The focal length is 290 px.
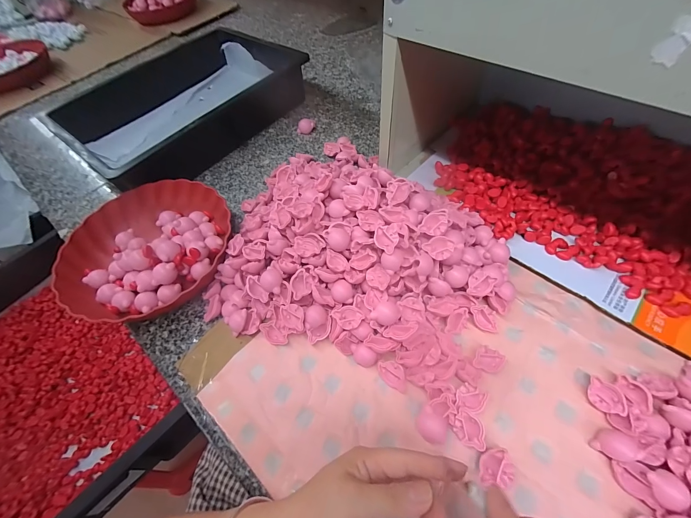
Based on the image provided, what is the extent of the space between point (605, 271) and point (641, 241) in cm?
5.9

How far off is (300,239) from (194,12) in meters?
1.096

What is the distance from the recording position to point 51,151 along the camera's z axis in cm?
63.5

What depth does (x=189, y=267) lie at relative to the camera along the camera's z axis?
41.4 cm

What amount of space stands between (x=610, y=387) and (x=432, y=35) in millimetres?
399

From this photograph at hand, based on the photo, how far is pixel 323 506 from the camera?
20.0 cm

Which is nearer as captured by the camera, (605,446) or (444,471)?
(444,471)

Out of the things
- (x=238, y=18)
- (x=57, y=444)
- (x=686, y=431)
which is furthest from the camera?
(x=238, y=18)

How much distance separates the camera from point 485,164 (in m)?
0.462

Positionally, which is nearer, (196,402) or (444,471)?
(444,471)

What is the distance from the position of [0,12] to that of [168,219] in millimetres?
1220

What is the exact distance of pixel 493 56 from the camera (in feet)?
0.888

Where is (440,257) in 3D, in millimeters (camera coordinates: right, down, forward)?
(109, -2, 337)

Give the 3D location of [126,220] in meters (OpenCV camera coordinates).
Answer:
(-0.359, -0.064, 0.478)

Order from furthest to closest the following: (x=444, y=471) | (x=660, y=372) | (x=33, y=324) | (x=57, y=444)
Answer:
(x=33, y=324) > (x=57, y=444) > (x=660, y=372) > (x=444, y=471)

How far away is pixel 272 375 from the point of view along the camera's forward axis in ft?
1.135

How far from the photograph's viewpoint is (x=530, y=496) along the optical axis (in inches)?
10.75

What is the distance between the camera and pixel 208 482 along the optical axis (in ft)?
1.357

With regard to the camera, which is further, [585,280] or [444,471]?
[585,280]

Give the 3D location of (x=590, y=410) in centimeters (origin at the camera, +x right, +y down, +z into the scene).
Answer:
(25.2, 15.5, 29.9)

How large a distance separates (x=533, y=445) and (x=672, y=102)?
314 mm

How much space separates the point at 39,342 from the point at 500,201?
965 mm

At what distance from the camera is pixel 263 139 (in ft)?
1.956
